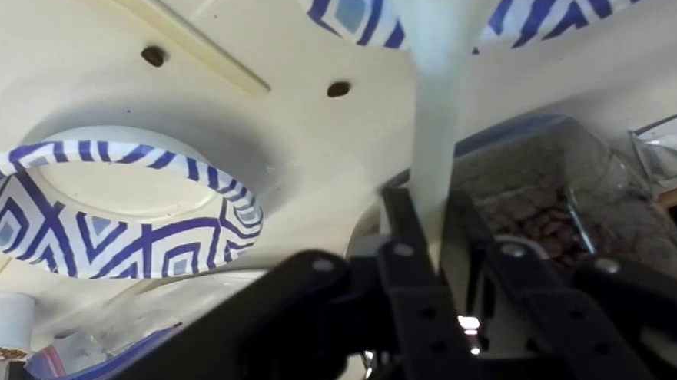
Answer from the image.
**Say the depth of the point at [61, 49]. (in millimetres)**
Roughly 234 millimetres from the viewpoint.

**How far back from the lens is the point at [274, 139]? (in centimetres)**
The camera is 30.4 centimetres from the point at [274, 139].

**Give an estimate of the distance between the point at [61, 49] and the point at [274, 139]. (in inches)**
They're about 4.4 inches apart.

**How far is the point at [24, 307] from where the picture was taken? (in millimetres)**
That's 467 millimetres.

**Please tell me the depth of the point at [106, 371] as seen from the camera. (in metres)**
Estimated at 0.400 metres.

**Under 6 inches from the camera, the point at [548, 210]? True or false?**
False.

